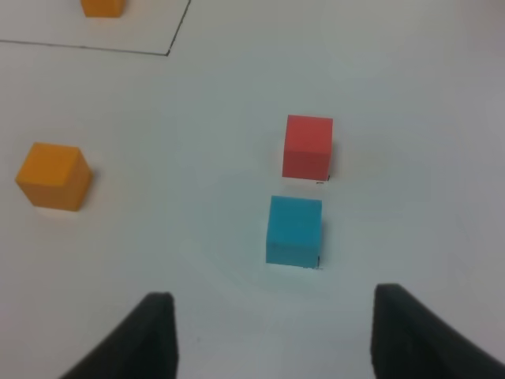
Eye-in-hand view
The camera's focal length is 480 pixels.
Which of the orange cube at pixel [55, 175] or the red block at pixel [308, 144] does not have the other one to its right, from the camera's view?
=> The red block
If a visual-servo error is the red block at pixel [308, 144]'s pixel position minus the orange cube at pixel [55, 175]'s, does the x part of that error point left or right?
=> Right
